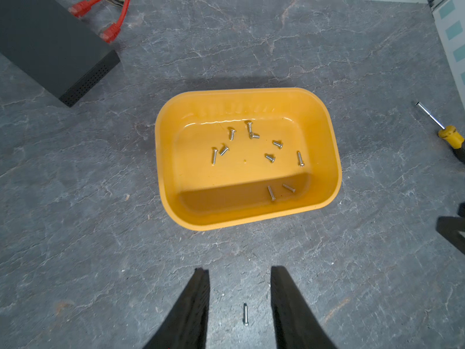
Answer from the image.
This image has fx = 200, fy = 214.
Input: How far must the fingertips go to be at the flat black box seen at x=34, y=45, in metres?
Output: 0.377
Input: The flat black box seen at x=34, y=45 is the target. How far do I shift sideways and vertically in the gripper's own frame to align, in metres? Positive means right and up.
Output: (-0.270, 0.109)
